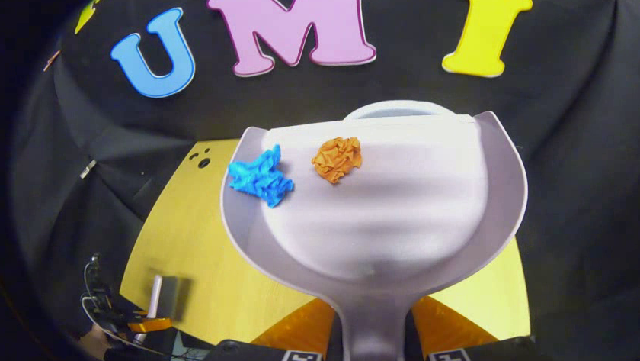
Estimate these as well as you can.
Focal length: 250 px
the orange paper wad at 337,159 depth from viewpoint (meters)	0.184
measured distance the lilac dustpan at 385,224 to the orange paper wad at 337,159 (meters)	0.066
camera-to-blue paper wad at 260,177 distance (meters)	0.182
